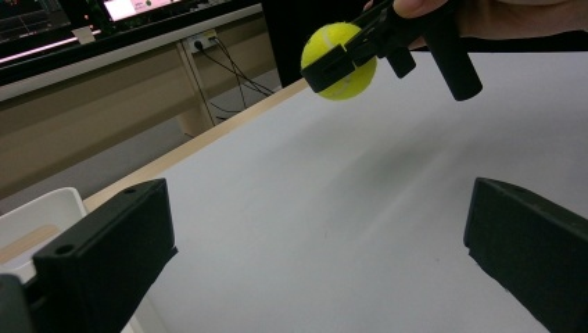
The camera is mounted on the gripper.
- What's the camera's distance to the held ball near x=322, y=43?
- 24.8 cm
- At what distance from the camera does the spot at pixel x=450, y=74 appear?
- 25.5 cm
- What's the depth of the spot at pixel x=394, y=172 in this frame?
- 31.6 cm
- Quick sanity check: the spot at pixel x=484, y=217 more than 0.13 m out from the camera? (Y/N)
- N
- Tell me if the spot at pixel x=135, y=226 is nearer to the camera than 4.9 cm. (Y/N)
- N
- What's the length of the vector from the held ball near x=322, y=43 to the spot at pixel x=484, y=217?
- 20.3 cm
